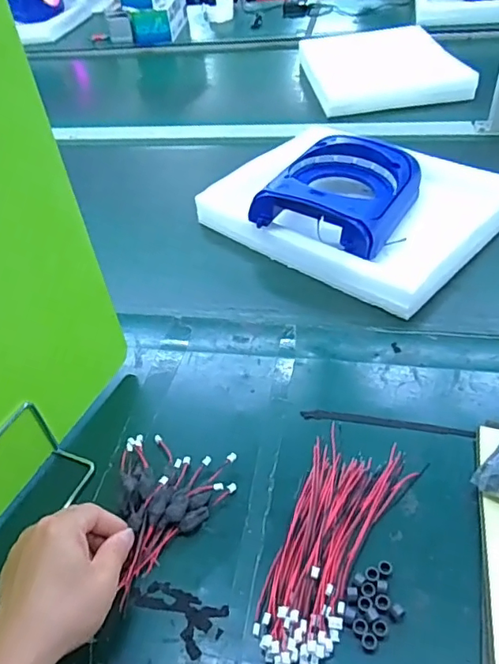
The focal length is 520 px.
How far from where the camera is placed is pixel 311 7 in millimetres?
1380

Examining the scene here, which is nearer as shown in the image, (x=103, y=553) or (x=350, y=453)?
(x=103, y=553)

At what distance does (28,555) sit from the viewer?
34.1 centimetres

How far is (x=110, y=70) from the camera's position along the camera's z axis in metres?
1.406

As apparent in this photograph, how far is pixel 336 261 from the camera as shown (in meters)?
0.620

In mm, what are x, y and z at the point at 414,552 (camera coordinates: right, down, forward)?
(123, 165, 388)

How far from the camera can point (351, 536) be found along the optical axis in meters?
0.399

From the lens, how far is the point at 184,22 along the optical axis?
136.1 cm

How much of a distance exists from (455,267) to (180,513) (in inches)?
16.47

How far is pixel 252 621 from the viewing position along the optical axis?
365mm

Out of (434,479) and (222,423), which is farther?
(222,423)

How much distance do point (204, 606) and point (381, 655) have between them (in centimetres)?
12.5

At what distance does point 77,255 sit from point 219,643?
12.25 inches

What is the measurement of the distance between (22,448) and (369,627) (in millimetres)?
305

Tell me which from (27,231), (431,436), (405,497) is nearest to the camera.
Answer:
(27,231)

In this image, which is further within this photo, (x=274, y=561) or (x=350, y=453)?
(x=350, y=453)

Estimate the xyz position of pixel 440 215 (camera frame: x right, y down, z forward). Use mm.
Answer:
(245, -150, 669)

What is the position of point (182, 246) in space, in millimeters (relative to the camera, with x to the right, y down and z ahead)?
(-98, -126, 763)

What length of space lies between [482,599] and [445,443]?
0.436 ft

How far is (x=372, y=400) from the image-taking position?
0.500 meters

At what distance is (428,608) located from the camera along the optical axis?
0.359 metres

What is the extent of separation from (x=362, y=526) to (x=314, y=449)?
0.080m

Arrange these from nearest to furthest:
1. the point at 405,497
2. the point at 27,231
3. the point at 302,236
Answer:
1. the point at 27,231
2. the point at 405,497
3. the point at 302,236
